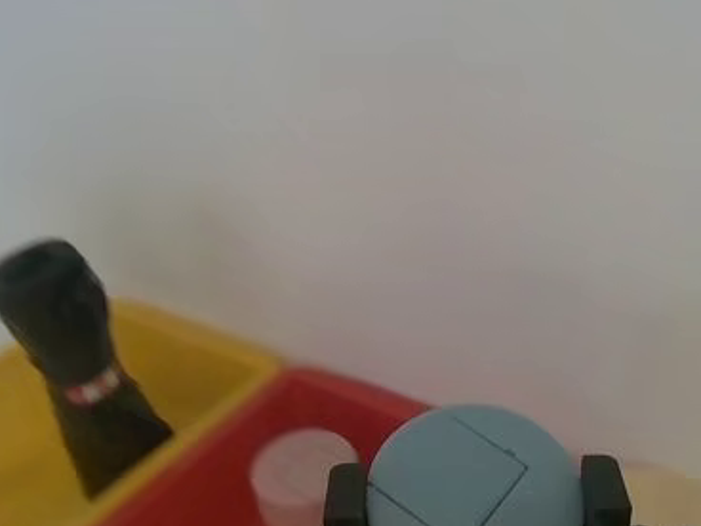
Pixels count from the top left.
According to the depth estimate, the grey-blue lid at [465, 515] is 15.6 centimeters from the camera.
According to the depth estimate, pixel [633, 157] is 27.2 centimeters from the camera.
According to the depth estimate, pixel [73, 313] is 38.4 centimeters from the camera.
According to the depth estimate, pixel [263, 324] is 45.8 centimeters from the camera.
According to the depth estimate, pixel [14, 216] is 58.0 centimeters from the camera.
